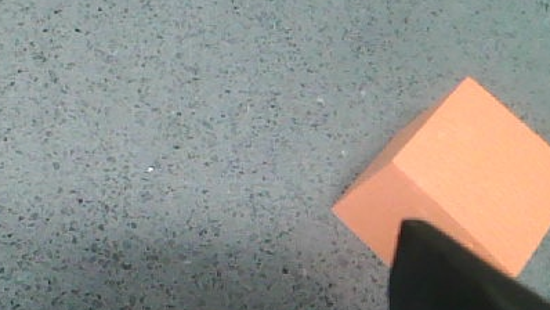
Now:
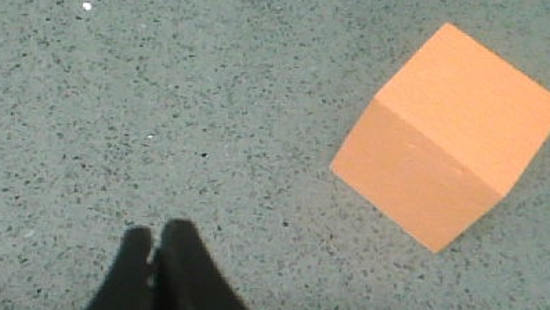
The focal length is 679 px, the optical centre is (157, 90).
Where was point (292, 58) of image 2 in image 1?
[298, 86]
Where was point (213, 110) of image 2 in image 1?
[216, 141]
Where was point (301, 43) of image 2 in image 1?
[309, 69]
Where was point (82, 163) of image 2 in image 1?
[78, 198]
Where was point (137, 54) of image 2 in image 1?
[139, 75]
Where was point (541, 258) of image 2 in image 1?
out of view
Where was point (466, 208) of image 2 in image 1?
hidden
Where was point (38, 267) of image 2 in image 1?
out of view
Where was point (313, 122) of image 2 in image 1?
[317, 158]
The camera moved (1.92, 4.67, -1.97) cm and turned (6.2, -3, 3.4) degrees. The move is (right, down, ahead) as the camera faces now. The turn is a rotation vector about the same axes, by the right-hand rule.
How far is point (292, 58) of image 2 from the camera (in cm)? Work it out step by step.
Same point in image 1: (298, 86)
Lens distortion: small
With the camera's turn undone = (298, 86) rotated by (-6.2, 3, -3.4) degrees = (338, 151)
Disparity in y = 151 − 58 = 93 px
Pixels from centre = 151 − 90 = 61 px
Depth = (focal length × move down − pixels from centre × move ahead) / disparity = (679 × 4.67 − 61 × (-1.97)) / 93 = (3170.93 − (-120.17)) / 93 = 3291.1 / 93 = 35.4 cm
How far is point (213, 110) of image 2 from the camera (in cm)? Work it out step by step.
Same point in image 1: (216, 141)
Lens distortion: small
With the camera's turn undone = (216, 141) rotated by (-6.2, 3, -3.4) degrees = (258, 212)
Disparity in y = 212 − 110 = 102 px
Pixels from centre = 212 − 90 = 122 px
Depth = (focal length × move down − pixels from centre × move ahead) / disparity = (679 × 4.67 − 122 × (-1.97)) / 102 = (3170.93 − (-240.34)) / 102 = 3411.27 / 102 = 33.4 cm
